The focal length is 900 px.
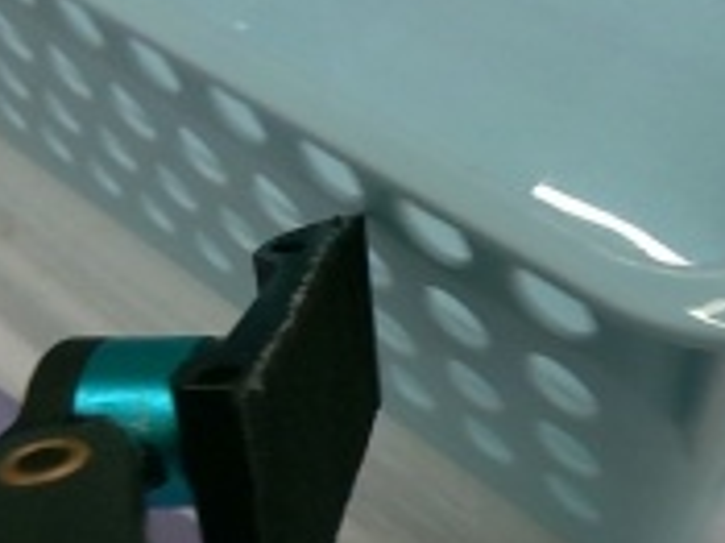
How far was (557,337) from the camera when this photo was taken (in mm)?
88

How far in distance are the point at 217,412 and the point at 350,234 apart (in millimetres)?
29

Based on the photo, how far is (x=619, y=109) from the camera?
19.5 cm

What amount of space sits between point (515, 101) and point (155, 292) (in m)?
0.086

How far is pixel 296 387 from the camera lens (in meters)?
0.081

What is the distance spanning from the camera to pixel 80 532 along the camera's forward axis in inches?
2.57

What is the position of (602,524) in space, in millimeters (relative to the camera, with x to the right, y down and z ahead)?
(33, 35, 119)

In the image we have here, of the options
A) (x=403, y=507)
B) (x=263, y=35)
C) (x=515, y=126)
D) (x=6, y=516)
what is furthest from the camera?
(x=263, y=35)

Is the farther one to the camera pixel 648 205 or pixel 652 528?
pixel 648 205

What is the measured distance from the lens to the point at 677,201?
176 millimetres

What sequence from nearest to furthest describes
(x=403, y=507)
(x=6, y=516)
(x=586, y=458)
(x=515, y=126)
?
(x=6, y=516) → (x=586, y=458) → (x=403, y=507) → (x=515, y=126)

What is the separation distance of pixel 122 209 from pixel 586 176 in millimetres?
92

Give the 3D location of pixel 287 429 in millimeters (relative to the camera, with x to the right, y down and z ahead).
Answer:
(-6, 13, 78)

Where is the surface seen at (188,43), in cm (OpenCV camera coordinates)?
(-2.0, -2.7, 11.7)

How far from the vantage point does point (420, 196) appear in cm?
9.1

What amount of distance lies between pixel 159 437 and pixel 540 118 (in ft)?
0.456

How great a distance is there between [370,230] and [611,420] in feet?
0.113

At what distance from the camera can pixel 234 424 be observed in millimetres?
73

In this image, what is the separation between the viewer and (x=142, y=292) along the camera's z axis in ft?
0.609

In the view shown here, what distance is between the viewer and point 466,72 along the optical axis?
21.2 centimetres

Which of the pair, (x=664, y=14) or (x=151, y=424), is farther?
(x=664, y=14)

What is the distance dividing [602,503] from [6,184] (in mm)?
155

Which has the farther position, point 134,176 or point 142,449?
point 134,176
